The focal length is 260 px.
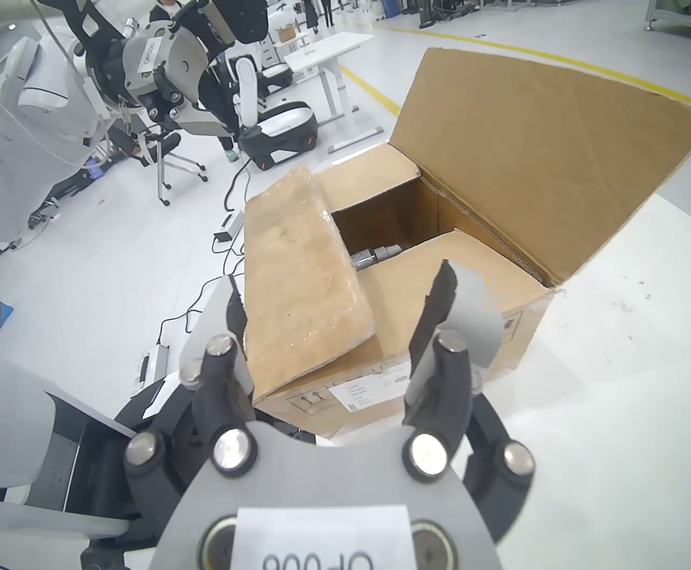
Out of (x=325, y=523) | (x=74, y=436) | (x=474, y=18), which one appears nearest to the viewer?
(x=325, y=523)

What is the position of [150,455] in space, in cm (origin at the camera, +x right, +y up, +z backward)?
(-4.7, -4.6, -6.3)

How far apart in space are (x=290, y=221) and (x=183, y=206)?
2453 mm

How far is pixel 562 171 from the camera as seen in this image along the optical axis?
0.533 ft

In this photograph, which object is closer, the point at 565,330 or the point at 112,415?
the point at 565,330

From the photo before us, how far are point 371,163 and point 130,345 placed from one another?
1.692 metres

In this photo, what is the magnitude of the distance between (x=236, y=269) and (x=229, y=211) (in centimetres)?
69.6

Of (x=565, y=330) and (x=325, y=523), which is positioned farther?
(x=565, y=330)

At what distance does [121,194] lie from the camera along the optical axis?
119.97 inches

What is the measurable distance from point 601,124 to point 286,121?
241.8 centimetres

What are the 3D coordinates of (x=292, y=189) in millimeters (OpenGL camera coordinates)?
(-57, 116, -344)

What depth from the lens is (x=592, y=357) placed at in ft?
0.854

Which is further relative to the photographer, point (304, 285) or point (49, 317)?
point (49, 317)

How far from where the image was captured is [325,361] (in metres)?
0.178

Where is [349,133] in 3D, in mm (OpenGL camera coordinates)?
(128, 1238, -2206)

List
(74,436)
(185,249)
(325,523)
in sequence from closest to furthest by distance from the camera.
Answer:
(325,523)
(74,436)
(185,249)

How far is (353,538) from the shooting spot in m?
0.044

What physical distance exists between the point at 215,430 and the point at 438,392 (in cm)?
5.9

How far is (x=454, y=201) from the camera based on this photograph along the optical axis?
10.45 inches

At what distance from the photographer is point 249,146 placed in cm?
206.1

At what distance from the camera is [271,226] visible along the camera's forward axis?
1.035ft

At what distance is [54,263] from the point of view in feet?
8.053
